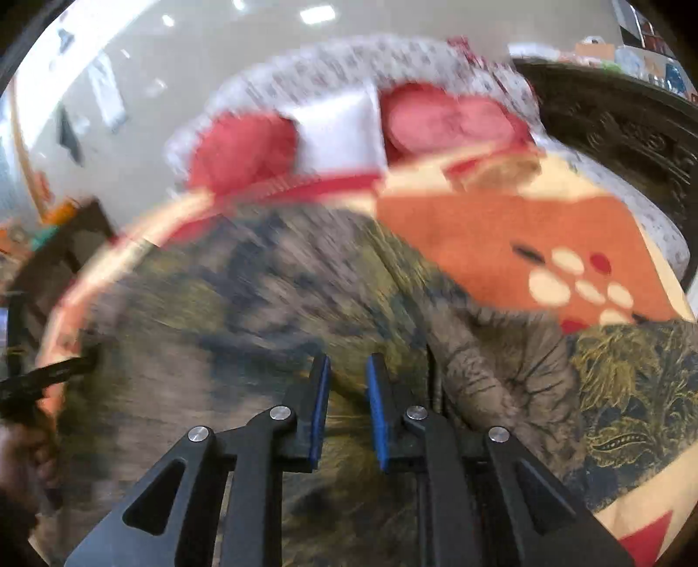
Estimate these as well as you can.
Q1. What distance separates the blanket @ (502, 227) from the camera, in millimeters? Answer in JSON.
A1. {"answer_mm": 183}

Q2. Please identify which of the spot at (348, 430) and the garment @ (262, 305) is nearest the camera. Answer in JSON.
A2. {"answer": "spot at (348, 430)"}

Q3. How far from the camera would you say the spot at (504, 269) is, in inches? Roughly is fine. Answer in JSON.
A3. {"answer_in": 6}

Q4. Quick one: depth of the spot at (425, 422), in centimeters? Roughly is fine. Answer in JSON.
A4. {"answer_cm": 7}

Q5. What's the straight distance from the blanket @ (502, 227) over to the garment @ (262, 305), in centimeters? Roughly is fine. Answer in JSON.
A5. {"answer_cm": 19}

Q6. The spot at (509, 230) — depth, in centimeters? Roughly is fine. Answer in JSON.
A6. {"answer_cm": 18}

